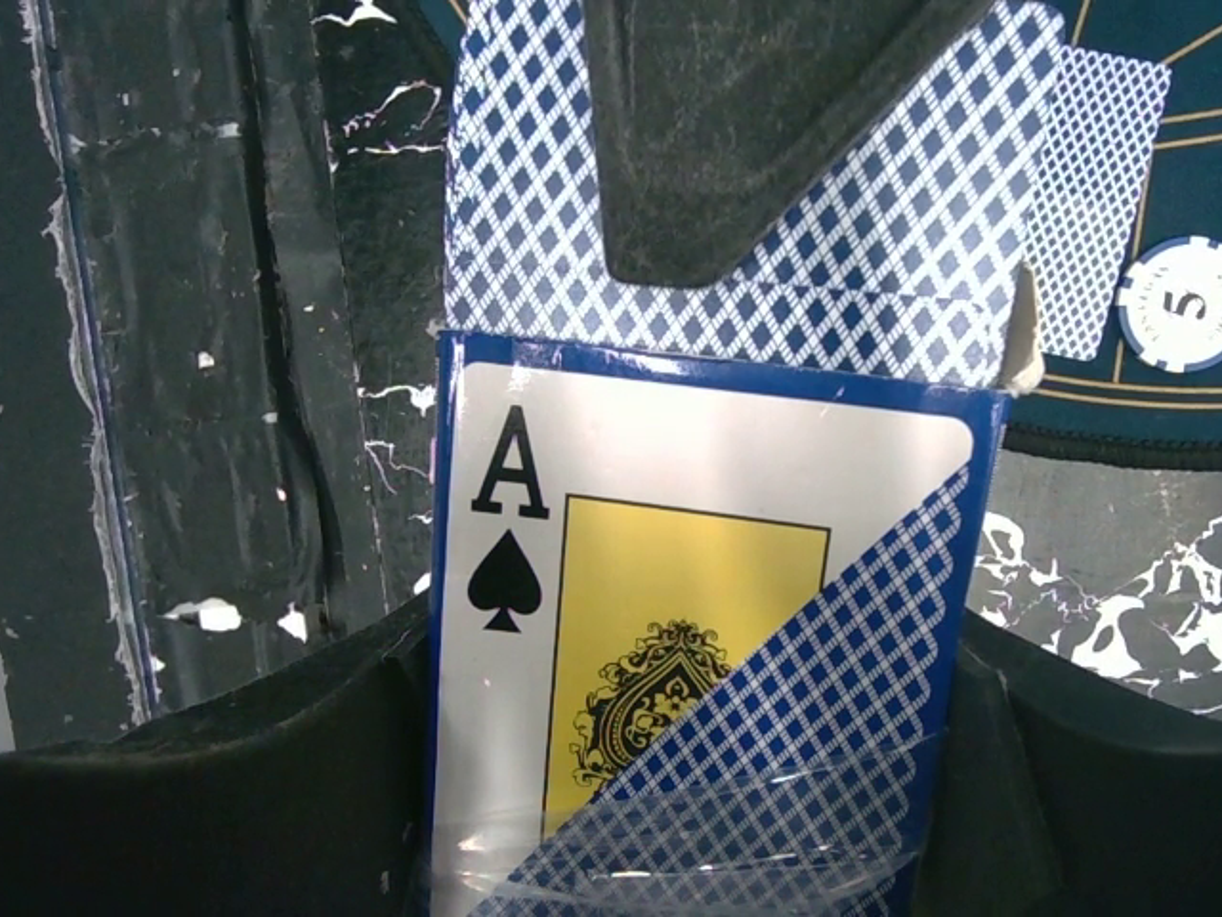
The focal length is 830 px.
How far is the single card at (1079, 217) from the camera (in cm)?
23.9
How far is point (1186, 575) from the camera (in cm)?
26.1
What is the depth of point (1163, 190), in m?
0.243
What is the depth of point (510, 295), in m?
0.093
